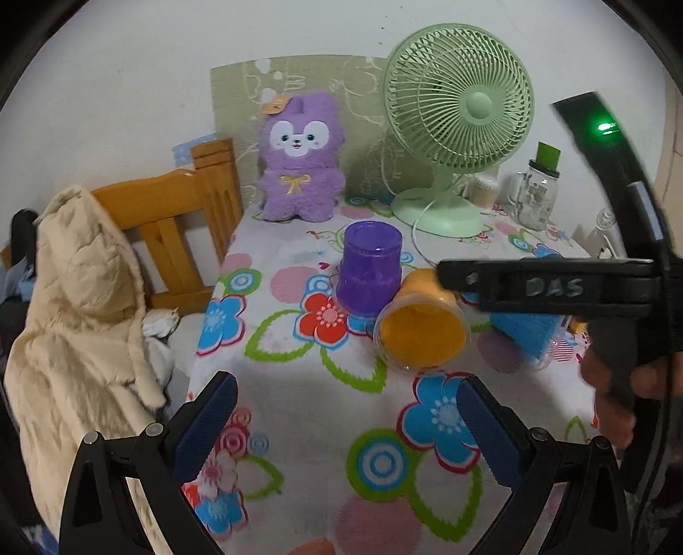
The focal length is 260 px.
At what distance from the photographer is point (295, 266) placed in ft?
1.085

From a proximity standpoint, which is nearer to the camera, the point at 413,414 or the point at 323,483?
the point at 323,483

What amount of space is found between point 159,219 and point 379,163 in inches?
17.83

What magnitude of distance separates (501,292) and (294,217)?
0.386m

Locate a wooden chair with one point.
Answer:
(171,222)

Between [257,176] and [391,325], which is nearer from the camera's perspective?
[391,325]

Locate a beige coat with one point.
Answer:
(80, 325)

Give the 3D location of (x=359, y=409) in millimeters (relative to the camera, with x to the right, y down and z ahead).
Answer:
(14, 102, 187)

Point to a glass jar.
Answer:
[538, 196]

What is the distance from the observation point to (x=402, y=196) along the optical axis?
46.5 centimetres

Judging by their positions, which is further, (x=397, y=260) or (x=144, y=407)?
(x=144, y=407)

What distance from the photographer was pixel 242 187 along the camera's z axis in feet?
1.541

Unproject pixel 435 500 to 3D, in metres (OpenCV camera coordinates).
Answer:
(0.066, 0.152, 0.125)

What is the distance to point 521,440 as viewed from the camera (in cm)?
5.7

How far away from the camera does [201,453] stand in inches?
2.61

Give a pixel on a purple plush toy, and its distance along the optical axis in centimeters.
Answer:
(302,160), 36.8 centimeters

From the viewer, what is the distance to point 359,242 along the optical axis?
226 mm

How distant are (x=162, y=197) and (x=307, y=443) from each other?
483 mm

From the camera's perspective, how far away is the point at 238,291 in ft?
0.961

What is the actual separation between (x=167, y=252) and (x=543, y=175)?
79.1 centimetres

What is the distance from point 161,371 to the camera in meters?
0.354

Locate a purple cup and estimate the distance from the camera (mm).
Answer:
(370, 267), 224 mm

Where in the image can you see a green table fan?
[456, 127]
